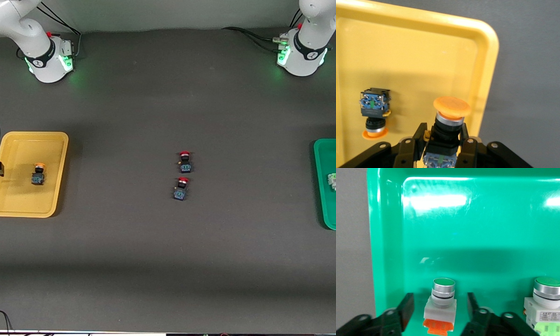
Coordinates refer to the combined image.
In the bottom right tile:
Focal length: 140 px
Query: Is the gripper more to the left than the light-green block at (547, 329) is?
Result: Yep
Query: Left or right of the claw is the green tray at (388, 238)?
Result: Left!
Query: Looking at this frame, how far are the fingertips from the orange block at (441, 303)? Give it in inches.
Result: Estimated at 0.3 inches.
